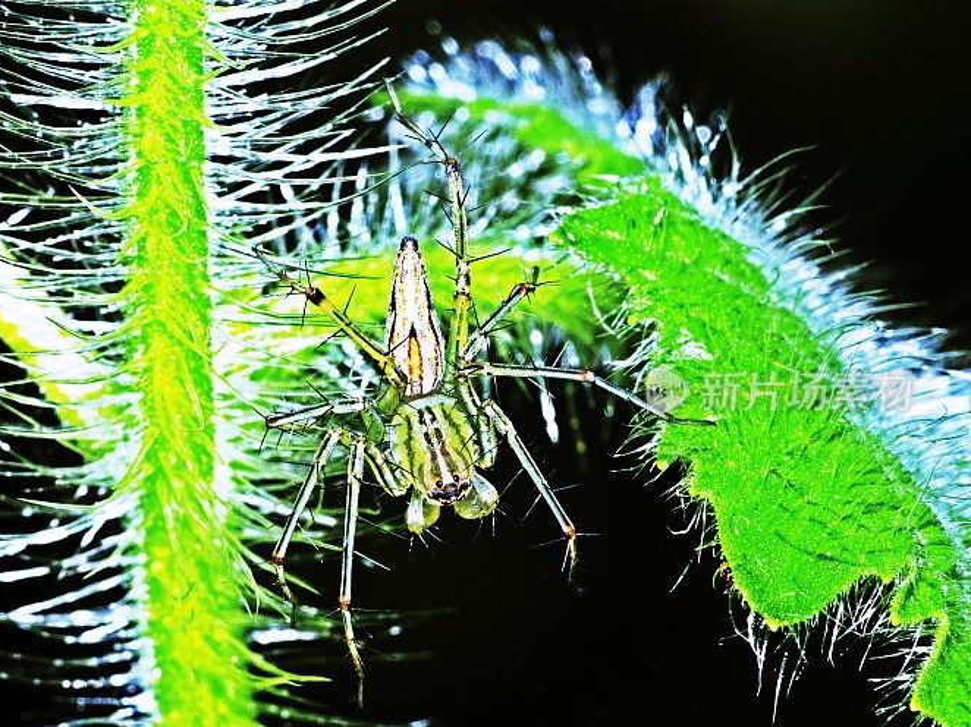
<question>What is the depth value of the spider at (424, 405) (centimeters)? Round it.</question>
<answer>Depth: 6 centimeters.</answer>
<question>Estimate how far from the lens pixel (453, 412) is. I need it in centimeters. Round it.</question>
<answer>Looks like 6 centimeters.</answer>
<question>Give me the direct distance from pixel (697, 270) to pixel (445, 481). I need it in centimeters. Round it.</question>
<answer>About 1 centimeter apart.</answer>
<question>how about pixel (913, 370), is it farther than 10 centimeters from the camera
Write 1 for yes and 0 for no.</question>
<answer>0</answer>
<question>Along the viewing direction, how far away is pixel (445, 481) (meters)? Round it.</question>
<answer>0.06 meters from the camera.</answer>
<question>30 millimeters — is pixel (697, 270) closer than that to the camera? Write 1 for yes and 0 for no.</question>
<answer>0</answer>
